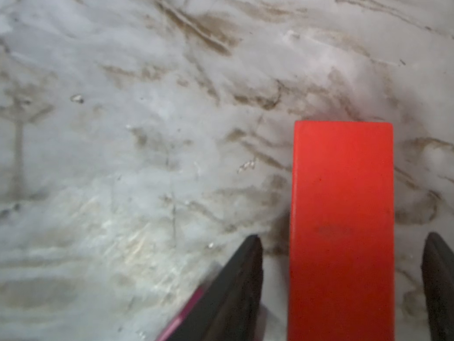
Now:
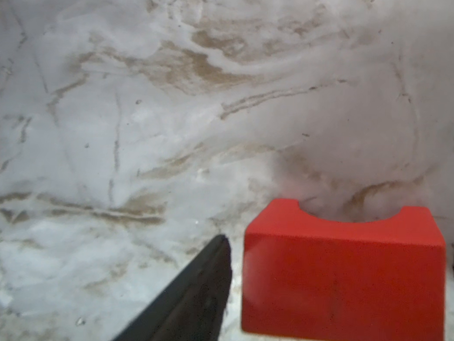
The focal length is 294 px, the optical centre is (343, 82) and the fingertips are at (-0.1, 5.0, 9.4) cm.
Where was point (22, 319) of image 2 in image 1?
[11, 58]
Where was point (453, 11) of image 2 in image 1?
out of view
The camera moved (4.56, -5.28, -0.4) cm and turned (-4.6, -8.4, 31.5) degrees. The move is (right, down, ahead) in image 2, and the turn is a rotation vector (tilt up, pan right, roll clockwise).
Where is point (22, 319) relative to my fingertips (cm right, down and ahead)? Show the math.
Match in image 1: (11, 58)
Lens distortion: small, but non-square pixels can throw off triangulation
Depth by eye: about 12.6 cm
Right of the camera: about -13.8 cm
Down from the camera: about 9.5 cm
From the fingertips = (right, down, depth) - fingertips = (-13.8, 9.5, 12.6) - (-0.1, 5.0, 9.4) = (-13.7, 4.5, 3.2) cm
Is that point where the fingertips would close? no
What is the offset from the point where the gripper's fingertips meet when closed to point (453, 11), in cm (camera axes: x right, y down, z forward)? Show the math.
Match in image 1: out of view, so can't triangulate
Depth by eye: about 11.5 cm
Right of the camera: about 4.3 cm
Down from the camera: about -2.6 cm
From the fingertips = (right, down, depth) - fingertips = (4.3, -2.6, 11.5) - (-0.1, 5.0, 9.4) = (4.4, -7.6, 2.1) cm
Is that point where the fingertips would close? no
